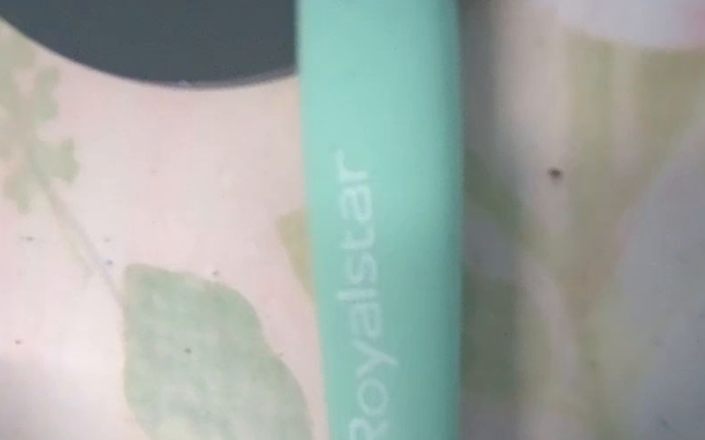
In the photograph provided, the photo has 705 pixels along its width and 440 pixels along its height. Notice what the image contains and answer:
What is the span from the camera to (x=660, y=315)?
7.6 centimetres

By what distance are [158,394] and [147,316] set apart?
1.3 cm

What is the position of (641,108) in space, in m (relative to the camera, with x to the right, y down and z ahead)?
(0.038, -0.013, 0.079)

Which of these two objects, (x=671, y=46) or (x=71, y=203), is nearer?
(x=671, y=46)

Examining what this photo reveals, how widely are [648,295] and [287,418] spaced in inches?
2.25

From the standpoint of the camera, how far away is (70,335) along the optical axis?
0.110m

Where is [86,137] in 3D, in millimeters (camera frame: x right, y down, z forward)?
(-45, -12, 110)

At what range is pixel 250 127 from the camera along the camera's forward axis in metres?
0.099

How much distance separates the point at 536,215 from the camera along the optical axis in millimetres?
83

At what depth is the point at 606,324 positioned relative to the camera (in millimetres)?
79

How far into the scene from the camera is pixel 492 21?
87mm

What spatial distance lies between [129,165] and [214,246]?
2.0cm

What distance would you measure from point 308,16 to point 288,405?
53 mm

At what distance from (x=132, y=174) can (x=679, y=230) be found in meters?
0.085

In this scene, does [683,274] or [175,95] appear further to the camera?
[175,95]

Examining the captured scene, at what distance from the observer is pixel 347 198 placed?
0.071 m

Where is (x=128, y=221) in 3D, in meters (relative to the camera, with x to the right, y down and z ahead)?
(-0.038, 0.001, 0.106)

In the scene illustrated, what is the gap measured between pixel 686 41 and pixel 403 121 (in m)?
0.038

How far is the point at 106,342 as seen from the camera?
0.352 feet

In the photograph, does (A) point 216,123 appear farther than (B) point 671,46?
Yes

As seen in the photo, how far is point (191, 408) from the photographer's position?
101mm
